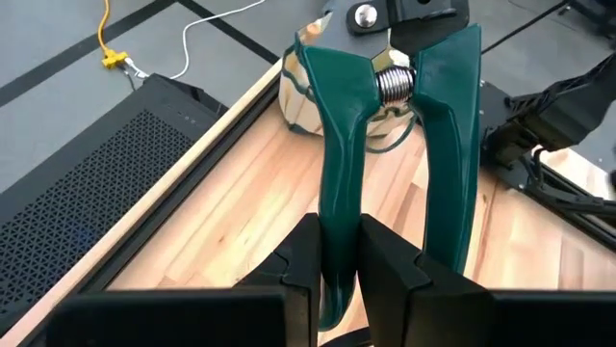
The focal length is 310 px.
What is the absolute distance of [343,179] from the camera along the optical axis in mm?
89

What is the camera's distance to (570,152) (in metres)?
0.637

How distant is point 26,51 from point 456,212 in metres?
1.815

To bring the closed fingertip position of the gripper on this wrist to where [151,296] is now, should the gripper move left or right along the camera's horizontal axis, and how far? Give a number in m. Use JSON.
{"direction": "left", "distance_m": 0.029}

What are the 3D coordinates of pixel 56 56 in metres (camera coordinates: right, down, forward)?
(-1.098, -0.517, 1.330)

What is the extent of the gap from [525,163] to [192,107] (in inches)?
24.12

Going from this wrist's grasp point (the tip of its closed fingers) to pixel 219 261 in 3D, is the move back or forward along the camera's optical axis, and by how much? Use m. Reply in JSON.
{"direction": "forward", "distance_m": 0.251}

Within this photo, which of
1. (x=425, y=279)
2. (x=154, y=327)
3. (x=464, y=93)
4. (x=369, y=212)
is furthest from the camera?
(x=369, y=212)

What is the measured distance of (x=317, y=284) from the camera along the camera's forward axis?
0.076 meters

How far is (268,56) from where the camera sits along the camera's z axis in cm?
167.2

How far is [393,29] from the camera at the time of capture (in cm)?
8.5

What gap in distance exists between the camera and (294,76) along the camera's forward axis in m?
0.370

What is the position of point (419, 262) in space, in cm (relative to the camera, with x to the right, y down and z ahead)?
(2.4, 1.9, 6.9)

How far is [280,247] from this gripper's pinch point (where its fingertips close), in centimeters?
3.6

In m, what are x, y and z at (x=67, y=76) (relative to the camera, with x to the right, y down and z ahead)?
(-1.028, -0.421, 1.304)

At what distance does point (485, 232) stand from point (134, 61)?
1.565 meters

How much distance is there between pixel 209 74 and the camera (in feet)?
4.954

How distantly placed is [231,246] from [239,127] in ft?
0.524

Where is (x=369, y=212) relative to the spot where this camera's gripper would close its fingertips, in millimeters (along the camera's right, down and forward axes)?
(73, 33, 335)

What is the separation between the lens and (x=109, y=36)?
1446 mm

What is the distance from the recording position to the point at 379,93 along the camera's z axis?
0.087 m

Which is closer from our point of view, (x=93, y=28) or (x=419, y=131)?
(x=419, y=131)

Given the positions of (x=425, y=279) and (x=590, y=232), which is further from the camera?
(x=590, y=232)

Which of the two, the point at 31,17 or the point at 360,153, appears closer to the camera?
the point at 360,153

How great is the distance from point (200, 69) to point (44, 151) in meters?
0.720

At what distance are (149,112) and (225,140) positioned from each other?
27.5cm

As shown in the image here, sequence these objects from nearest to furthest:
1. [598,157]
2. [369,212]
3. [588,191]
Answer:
1. [369,212]
2. [588,191]
3. [598,157]
